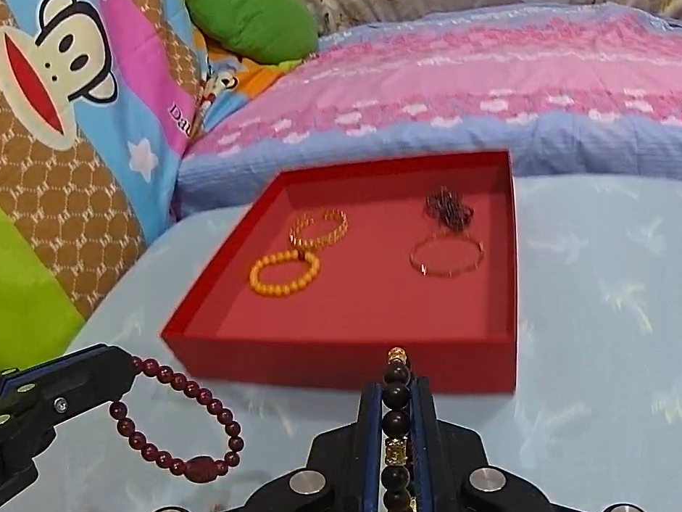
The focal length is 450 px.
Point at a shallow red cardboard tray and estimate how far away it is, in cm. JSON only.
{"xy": [464, 341], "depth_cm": 23.0}
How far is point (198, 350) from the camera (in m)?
0.286
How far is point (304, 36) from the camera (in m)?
0.940
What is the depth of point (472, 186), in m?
0.429
